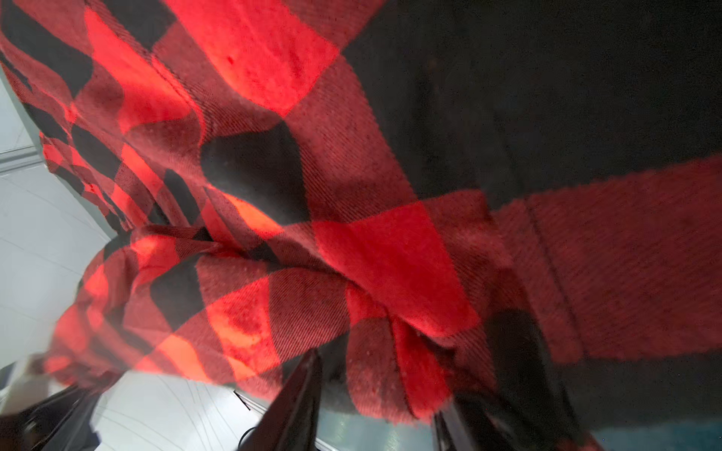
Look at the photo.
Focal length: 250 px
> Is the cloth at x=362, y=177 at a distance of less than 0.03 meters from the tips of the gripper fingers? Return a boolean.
false
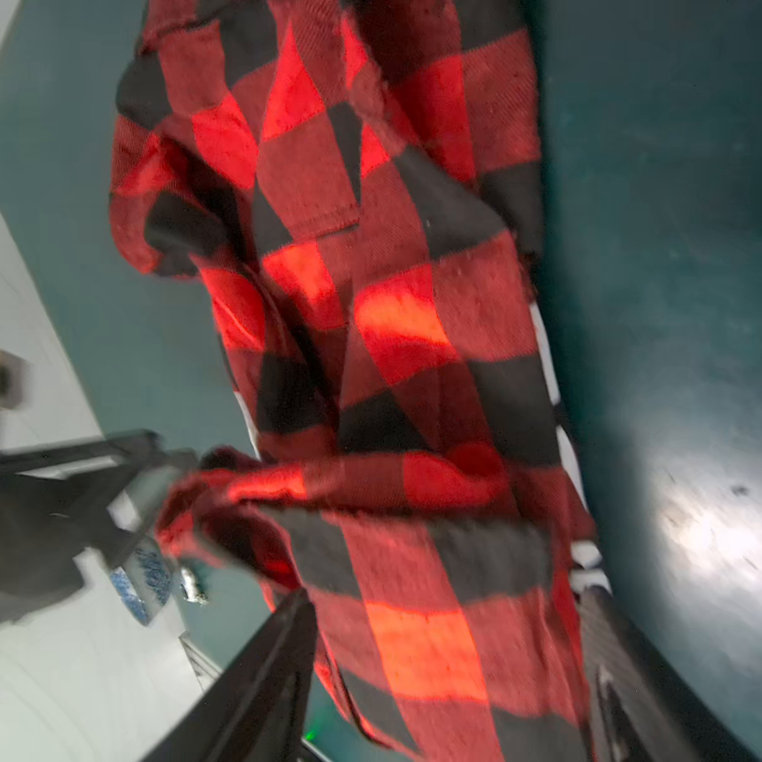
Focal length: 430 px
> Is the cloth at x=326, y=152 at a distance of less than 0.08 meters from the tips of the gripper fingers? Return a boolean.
false
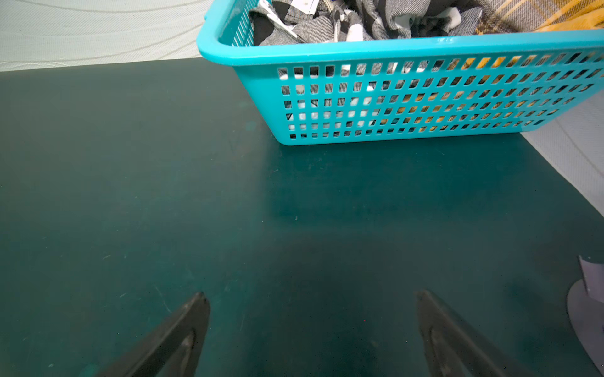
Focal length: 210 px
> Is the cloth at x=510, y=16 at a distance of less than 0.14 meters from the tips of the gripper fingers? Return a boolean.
false
